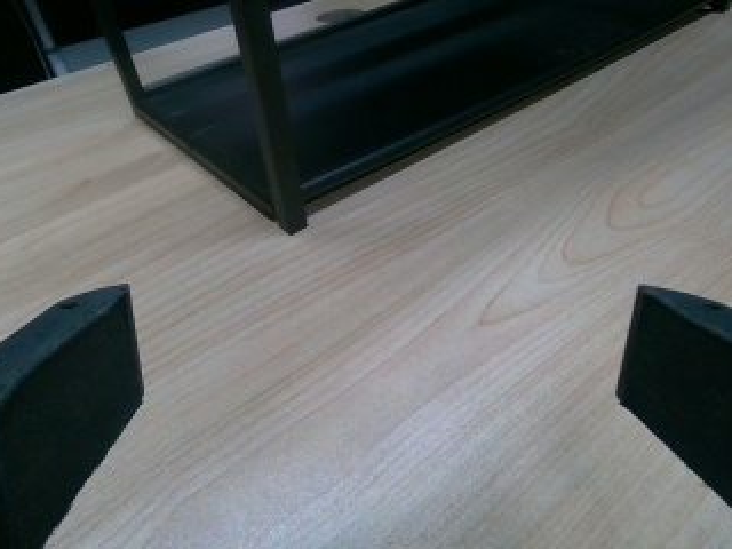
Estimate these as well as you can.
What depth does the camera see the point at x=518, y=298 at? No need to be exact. Maybe 0.16 metres.
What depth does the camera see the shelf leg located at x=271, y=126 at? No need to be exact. Maybe 0.16 metres.
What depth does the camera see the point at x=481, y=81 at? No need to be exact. Maybe 0.27 metres.
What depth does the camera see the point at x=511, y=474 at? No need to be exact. Maybe 0.11 metres.
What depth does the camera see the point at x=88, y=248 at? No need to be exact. Maybe 0.19 metres.
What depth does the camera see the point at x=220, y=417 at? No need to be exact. Maybe 0.13 metres.
